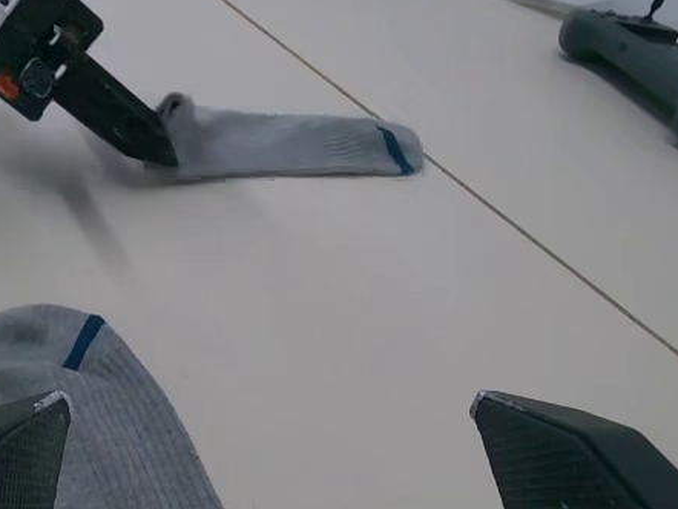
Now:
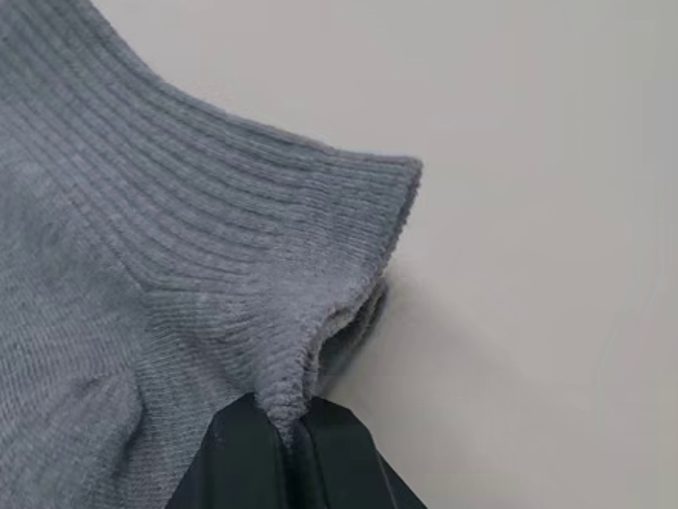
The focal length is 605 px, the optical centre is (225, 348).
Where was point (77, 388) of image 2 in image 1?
out of view
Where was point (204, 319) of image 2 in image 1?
out of view
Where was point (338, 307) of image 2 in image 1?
out of view
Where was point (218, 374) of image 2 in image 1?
out of view
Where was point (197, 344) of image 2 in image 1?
out of view
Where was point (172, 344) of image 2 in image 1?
out of view
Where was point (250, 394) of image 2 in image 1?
out of view
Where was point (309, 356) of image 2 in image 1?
out of view
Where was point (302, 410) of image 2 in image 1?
out of view
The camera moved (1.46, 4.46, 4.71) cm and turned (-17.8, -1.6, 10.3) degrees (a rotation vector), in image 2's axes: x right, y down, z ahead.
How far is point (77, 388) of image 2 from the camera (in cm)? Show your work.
Match in image 1: out of view, so can't triangulate
Depth by eye ≈ 10.8 cm
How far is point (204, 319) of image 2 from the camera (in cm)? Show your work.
Match in image 1: out of view, so can't triangulate
Depth by eye ≈ 10.3 cm
